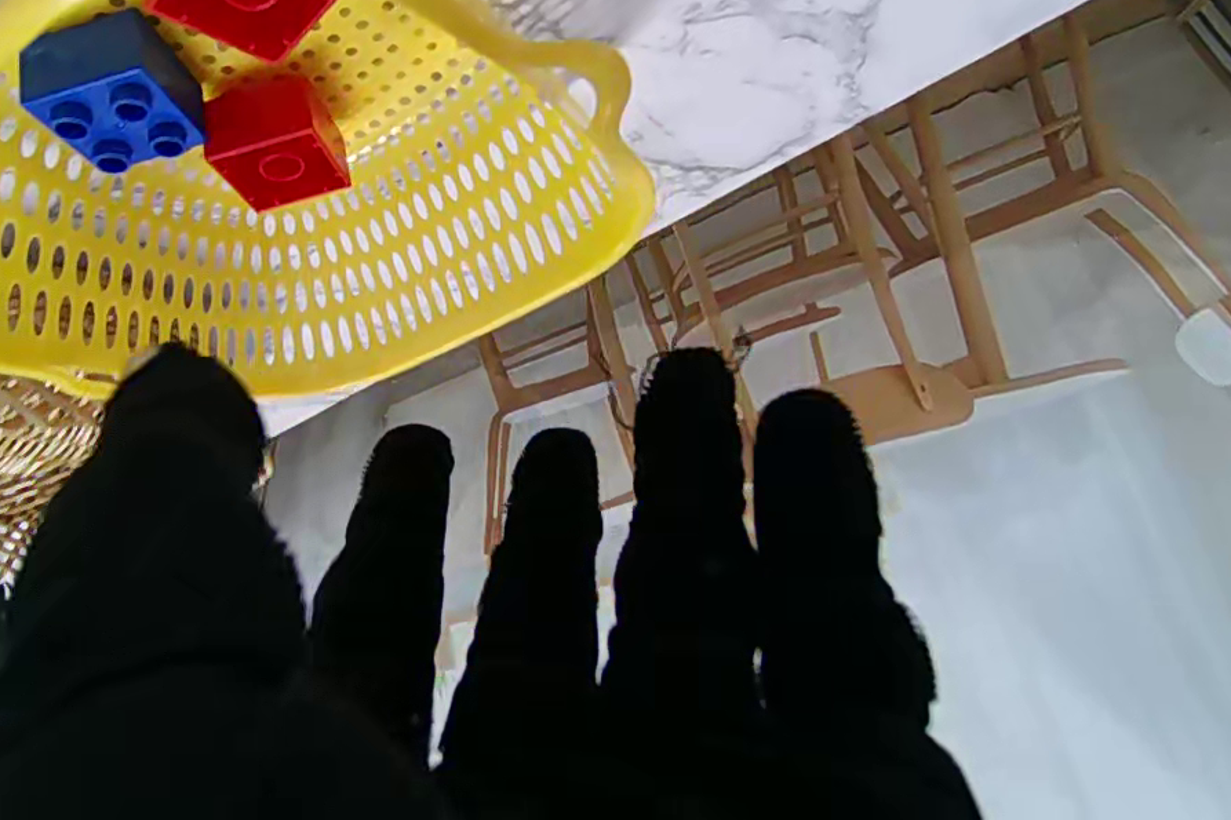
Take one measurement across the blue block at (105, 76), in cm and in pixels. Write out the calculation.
Real span ~ 3.5 cm
Endpoints: (88, 21), (132, 164)
Apparent span = sqrt((132 - 88)**2 + (164 - 21)**2) = 150 px
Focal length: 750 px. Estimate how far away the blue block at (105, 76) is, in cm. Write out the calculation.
Distance = focal length * real span / apparent span = 750 * 3.5 / 150 = 17.5 cm
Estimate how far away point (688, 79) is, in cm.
26.2
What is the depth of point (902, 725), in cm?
9.7
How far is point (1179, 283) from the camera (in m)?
0.491
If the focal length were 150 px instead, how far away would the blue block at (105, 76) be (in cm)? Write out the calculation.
Distance = focal length * real span / apparent span = 150 * 3.5 / 150 = 3.5 cm
